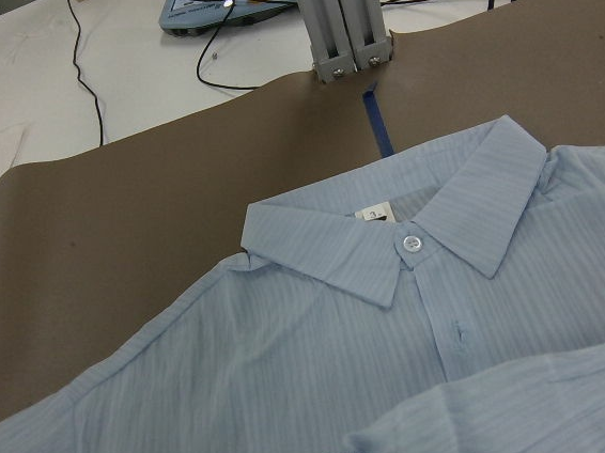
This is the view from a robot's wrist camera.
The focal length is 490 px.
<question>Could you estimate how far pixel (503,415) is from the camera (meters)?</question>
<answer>0.217m.</answer>
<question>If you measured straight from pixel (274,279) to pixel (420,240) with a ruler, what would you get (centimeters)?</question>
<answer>10.5cm.</answer>
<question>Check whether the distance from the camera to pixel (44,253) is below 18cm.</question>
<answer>No.</answer>
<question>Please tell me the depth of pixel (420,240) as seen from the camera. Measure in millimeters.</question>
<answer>330mm.</answer>
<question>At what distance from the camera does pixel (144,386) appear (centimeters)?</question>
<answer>33.1cm.</answer>
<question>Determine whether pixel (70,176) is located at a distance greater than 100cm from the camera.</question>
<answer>No.</answer>
